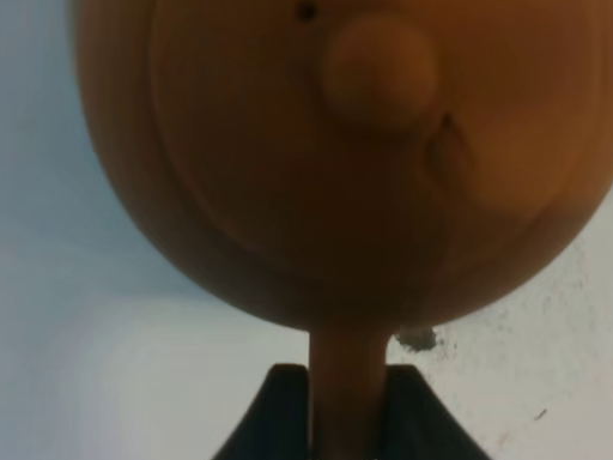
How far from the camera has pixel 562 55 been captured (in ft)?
0.320

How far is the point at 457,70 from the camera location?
0.312ft

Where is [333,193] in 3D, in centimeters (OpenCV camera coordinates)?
(0.4, -0.5, 9.8)

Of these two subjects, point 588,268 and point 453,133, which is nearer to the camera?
point 453,133

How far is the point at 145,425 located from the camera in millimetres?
173

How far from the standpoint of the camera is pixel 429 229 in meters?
0.099

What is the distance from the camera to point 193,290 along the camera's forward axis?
166 mm

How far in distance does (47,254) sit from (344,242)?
8.9 centimetres

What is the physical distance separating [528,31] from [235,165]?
0.043 meters

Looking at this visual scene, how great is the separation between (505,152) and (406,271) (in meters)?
0.021

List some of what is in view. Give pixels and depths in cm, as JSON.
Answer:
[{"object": "lid knob", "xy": [382, 71], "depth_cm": 9.4}, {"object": "brown teapot", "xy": [359, 126], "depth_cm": 9.6}]

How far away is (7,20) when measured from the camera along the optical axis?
5.97 inches

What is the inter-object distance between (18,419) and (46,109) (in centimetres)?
7.1

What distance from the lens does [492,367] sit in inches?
6.79

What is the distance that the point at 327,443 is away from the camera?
10.4 cm

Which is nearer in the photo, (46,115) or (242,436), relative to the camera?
(242,436)

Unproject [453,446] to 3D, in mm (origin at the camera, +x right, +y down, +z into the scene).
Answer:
(19, 27, 93)

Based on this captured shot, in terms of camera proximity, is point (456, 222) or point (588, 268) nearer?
point (456, 222)
